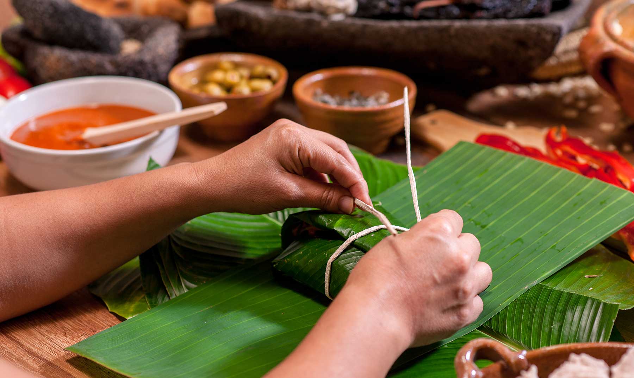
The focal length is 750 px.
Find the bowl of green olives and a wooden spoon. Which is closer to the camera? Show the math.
Bowl of green olives: at (230, 88), depth ≈ 97.9 cm
Wooden spoon: at (149, 123), depth ≈ 82.7 cm
Depths: 82.7 < 97.9
Closer to the camera: wooden spoon
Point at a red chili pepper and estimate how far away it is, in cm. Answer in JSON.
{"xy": [521, 149], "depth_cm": 85.4}
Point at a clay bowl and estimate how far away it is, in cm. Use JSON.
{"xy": [355, 118], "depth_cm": 89.2}
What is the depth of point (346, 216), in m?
0.667
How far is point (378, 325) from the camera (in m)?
0.548
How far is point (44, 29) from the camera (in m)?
1.008
